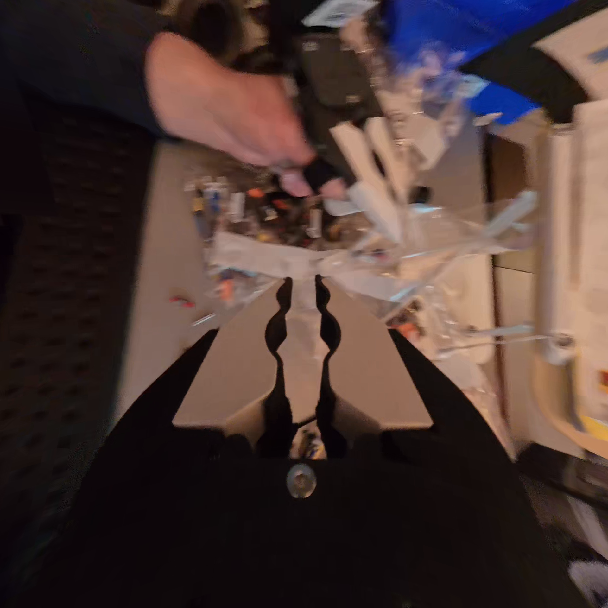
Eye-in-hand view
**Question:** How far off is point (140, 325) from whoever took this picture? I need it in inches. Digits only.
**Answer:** 10.7

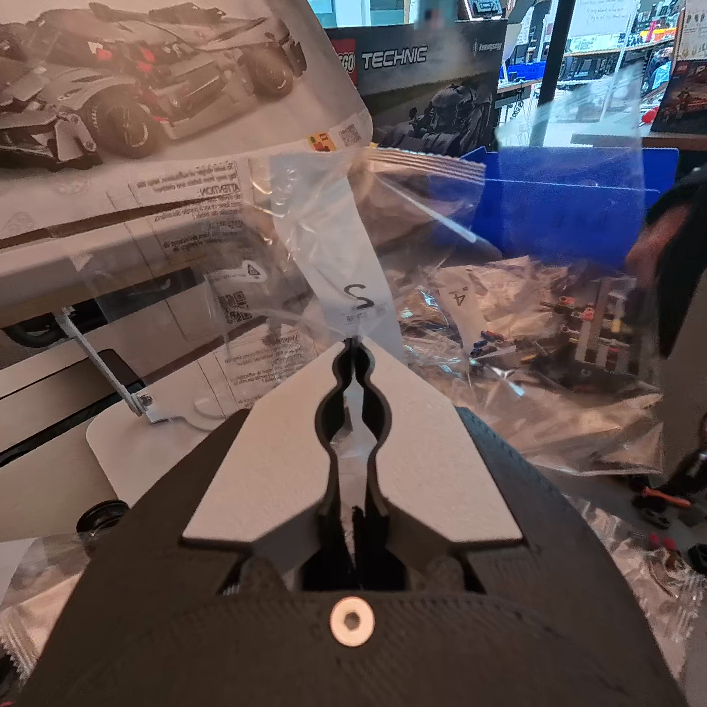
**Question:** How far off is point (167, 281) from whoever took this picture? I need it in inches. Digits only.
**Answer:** 15.4

